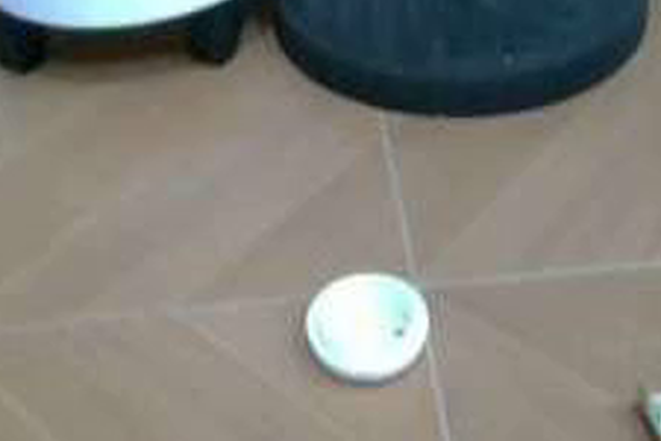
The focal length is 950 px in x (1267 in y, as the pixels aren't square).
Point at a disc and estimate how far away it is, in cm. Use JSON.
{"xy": [365, 327], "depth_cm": 73.2}
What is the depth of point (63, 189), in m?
0.926
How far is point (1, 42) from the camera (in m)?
1.090
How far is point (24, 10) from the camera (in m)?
1.012
